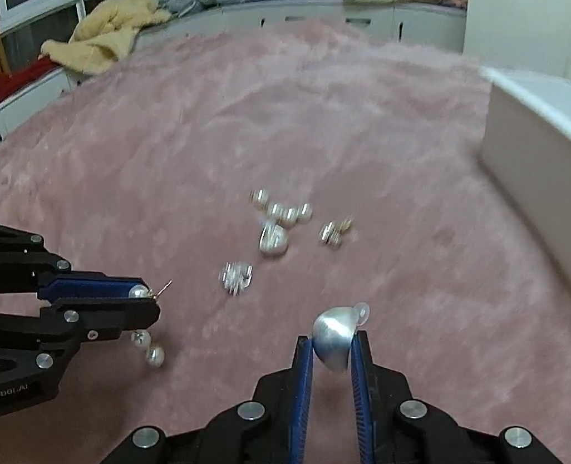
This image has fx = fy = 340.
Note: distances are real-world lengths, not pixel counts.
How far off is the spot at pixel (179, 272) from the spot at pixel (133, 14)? Around 171.8 centimeters.
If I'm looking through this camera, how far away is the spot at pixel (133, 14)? The camera is 132.3 centimeters from the spot at pixel (133, 14).
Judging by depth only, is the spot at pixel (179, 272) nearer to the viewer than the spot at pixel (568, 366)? no
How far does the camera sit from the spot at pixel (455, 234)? Estimated at 22.5 centimeters.
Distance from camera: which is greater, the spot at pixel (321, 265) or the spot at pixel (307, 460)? The farther one is the spot at pixel (321, 265).
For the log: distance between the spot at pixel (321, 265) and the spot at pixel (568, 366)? About 17.3 centimeters apart.
